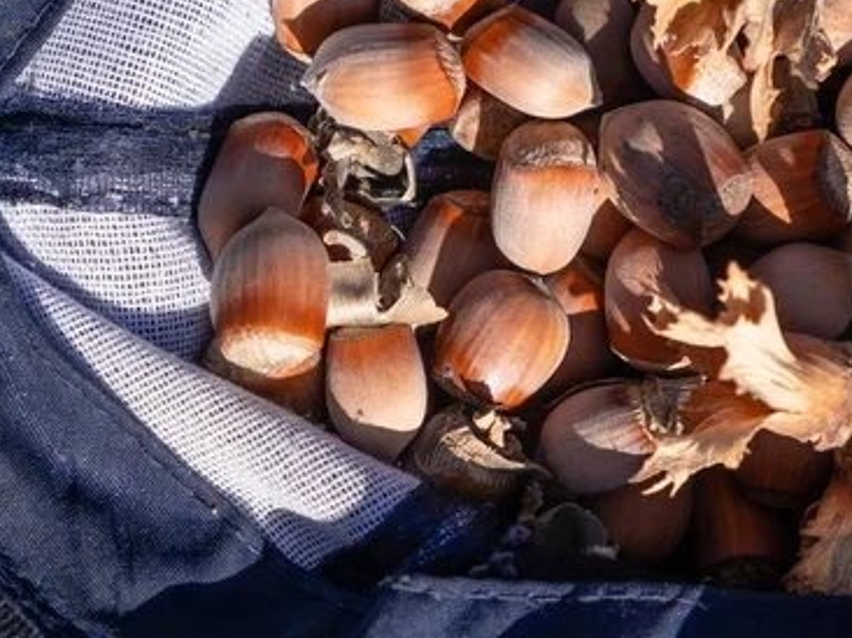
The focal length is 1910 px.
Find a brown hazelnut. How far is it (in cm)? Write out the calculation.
Location: (387, 75)
Edge pixels: (303, 75), (464, 80)
Apparent size = sqrt((464 - 303)**2 + (80 - 75)**2) = 161 px
Physical size ~ 2.2 cm
Depth = focal length * physical size / apparent size = 1910 * 2.2 / 161 = 26.1 cm
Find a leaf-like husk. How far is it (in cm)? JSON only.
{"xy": [776, 364], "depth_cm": 22.8}
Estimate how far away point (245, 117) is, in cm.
26.4
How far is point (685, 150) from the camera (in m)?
0.258
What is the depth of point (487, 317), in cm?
25.6
